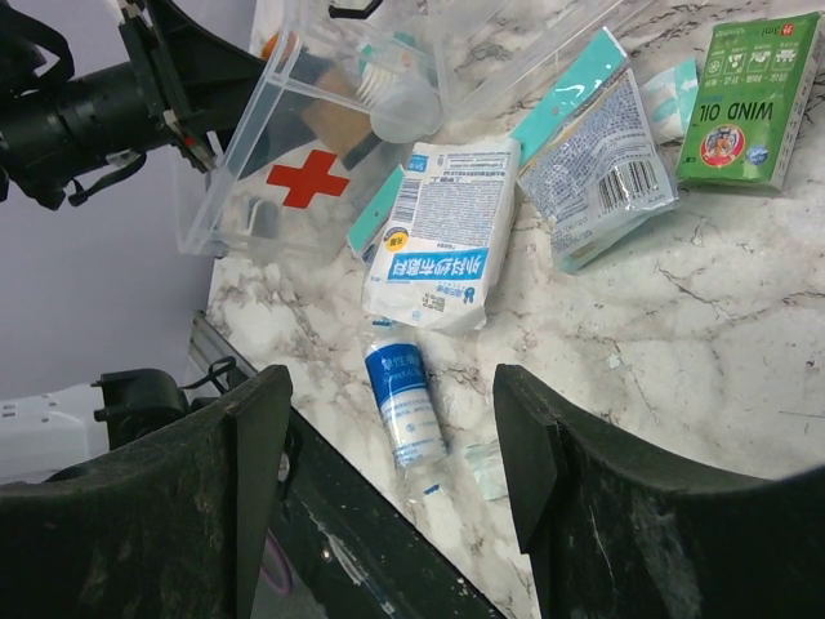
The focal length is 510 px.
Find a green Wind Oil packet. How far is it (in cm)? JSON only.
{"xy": [752, 80], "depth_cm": 17.6}
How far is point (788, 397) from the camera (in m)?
0.179
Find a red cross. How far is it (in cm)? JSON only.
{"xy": [307, 178], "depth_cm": 35.9}
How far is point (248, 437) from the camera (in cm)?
10.9
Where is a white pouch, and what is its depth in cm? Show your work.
Position in the image: (445, 232)
Endpoints: (418, 326), (472, 144)
Apparent span = sqrt((472 - 418)**2 + (326 - 144)**2) = 190 px
Actual span ~ 10.9 cm
Depth = focal length * actual span / apparent span = 510 * 10.9 / 190 = 29.3 cm
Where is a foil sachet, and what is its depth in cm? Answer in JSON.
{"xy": [596, 161], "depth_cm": 22.1}
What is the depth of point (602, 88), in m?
0.231
